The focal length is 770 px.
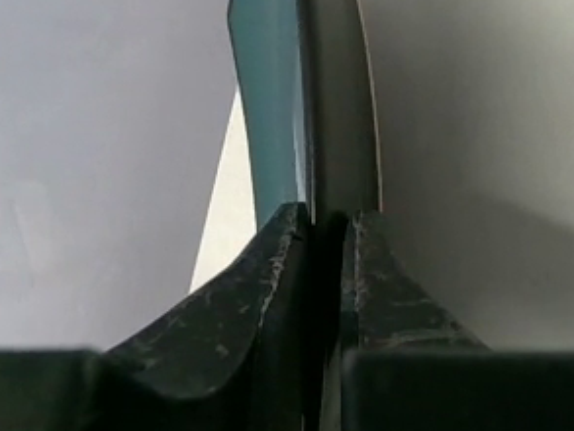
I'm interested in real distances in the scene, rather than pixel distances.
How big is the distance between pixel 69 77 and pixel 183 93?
5.7 centimetres

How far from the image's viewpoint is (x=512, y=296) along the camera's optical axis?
214 millimetres

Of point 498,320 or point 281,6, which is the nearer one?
point 281,6

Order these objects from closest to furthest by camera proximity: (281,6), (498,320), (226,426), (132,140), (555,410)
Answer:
(555,410) < (226,426) < (281,6) < (498,320) < (132,140)

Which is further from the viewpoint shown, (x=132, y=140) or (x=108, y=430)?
(x=132, y=140)

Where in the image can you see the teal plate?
[279, 14]

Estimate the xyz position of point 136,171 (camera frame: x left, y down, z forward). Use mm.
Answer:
(77, -23, 403)

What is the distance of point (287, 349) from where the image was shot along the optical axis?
91 millimetres

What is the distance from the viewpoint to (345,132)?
15.4 centimetres

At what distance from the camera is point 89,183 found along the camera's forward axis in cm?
39.4

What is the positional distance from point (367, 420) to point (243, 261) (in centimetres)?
8.0

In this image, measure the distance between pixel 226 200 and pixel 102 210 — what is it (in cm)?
8.0

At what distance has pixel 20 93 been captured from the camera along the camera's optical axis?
36.4 cm

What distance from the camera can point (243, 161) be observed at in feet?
1.129

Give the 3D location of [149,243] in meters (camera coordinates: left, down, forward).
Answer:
(0.071, 0.014, 0.417)

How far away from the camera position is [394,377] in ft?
0.112

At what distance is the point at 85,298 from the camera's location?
0.414 m

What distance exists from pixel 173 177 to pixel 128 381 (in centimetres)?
37.3
